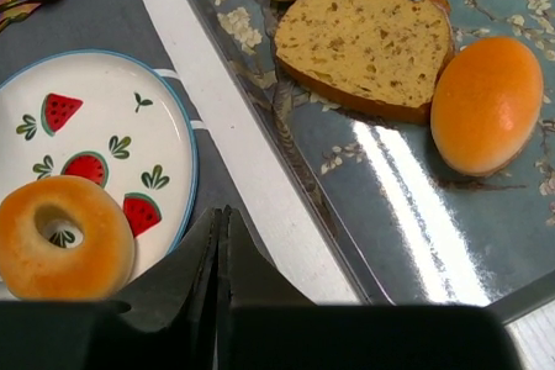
<question>Give your best guess for how wide the bread located at (491, 88) is. Report lengths in mm. No need to be exact.</question>
<answer>55 millimetres</answer>
<question>Which is farther away in this picture, the toasted slice located at (368, 47) or the bread located at (491, 88)?</question>
<answer>the toasted slice</answer>
<question>Actual length of the bread located at (491, 88), please. Report lengths in mm. No need to be exact.</question>
<answer>83 millimetres</answer>
<question>What's the distance between the bread located at (491, 88) and the toasted slice located at (368, 47) in mm? No need to be exact.</question>
<answer>81 millimetres</answer>
